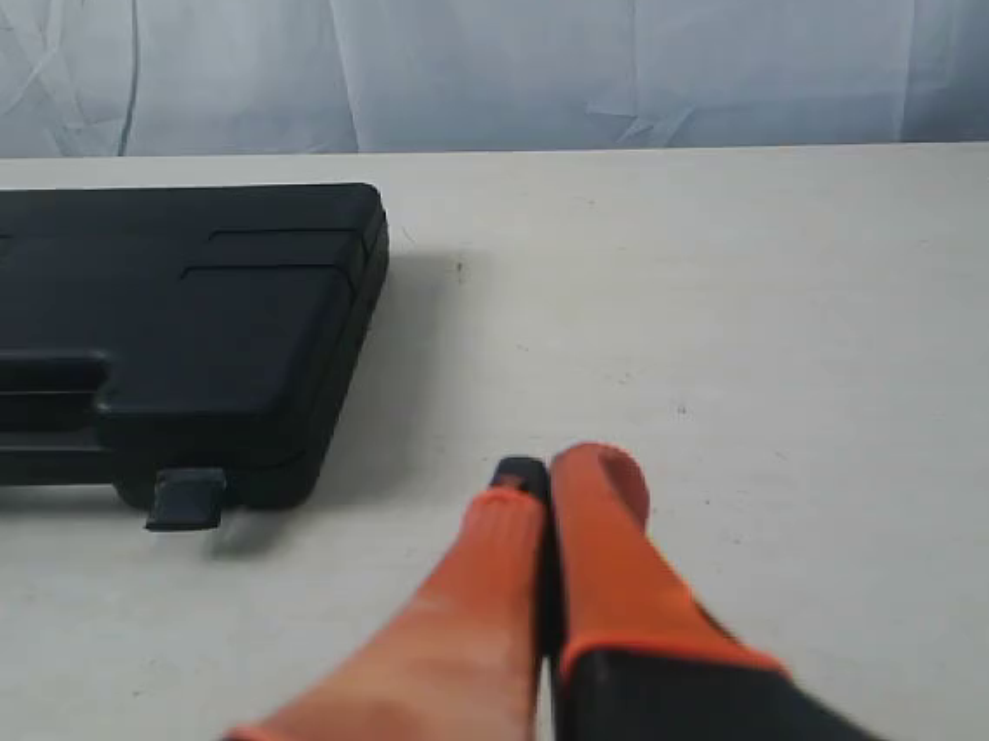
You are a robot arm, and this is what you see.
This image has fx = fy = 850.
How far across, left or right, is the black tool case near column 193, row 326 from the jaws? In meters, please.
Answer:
Something like 0.158 meters left.
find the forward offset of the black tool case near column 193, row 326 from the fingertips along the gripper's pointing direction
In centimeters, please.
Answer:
About 25.7 centimeters.
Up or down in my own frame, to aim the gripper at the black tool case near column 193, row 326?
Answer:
It's down.
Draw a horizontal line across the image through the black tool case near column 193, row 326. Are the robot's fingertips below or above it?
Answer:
The robot's fingertips appear below the black tool case near column 193, row 326 in the image.
